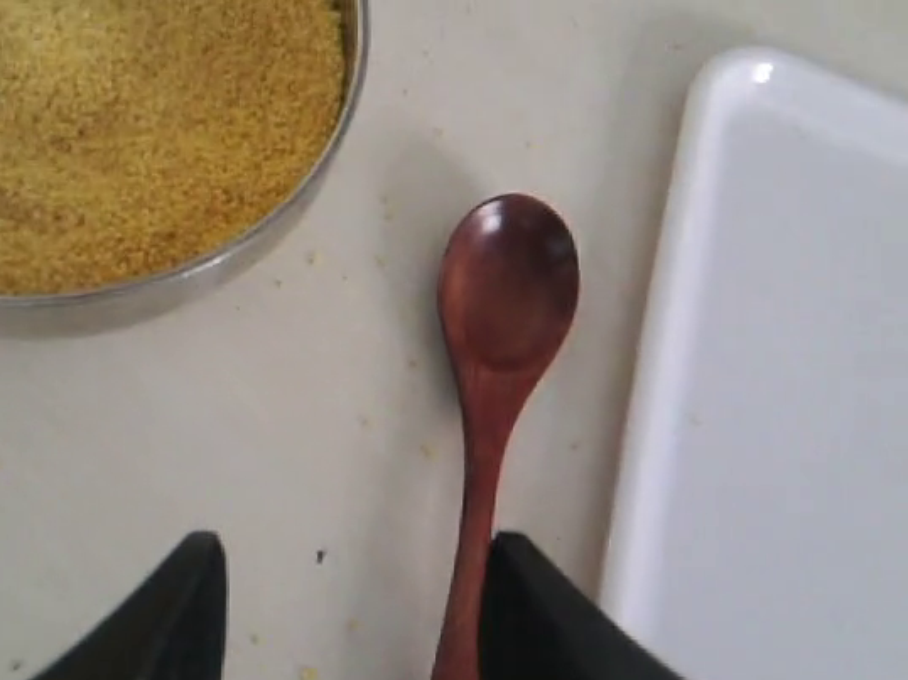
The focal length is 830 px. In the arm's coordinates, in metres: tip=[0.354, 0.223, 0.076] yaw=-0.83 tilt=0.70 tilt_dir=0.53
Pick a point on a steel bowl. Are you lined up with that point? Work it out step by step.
Steel bowl: pixel (118, 304)
Going straight down, the gripper lands at: (288, 613)
Offset right in the picture: about -0.041 m
Offset up in the picture: about 0.053 m
Picture right, in the arm's axes = (cos(yaw), sin(yaw)) = (cos(-0.83), sin(-0.83)) = (0.675, -0.738)
Picture up, in the arm's axes = (-sin(yaw), cos(yaw)) = (0.738, 0.675)
Move = offset right * picture right + offset up * picture up = -0.041 * (0.675, -0.738) + 0.053 * (0.738, 0.675) = (0.011, 0.066) m
New position = tip + move = (0.354, 0.223) + (0.011, 0.066) = (0.365, 0.289) m
Length of the move = sqrt(0.011^2 + 0.066^2) = 0.067 m
Lined up (within 0.02 m)? 0.067 >= 0.02, so no
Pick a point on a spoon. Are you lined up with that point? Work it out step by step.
Spoon: pixel (508, 279)
Going straight down, the gripper lands at: (288, 613)
Offset right in the picture: about 0.056 m
Offset up in the picture: about 0.091 m
Picture right, in the arm's axes = (cos(yaw), sin(yaw)) = (cos(-0.83), sin(-0.83)) = (0.675, -0.738)
Picture up, in the arm's axes = (-sin(yaw), cos(yaw)) = (0.738, 0.675)
Move = offset right * picture right + offset up * picture up = 0.056 * (0.675, -0.738) + 0.091 * (0.738, 0.675) = (0.105, 0.020) m
New position = tip + move = (0.354, 0.223) + (0.105, 0.020) = (0.459, 0.243) m
Length of the move = sqrt(0.105^2 + 0.020^2) = 0.107 m
Lined up (within 0.02 m)? 0.107 >= 0.02, so no
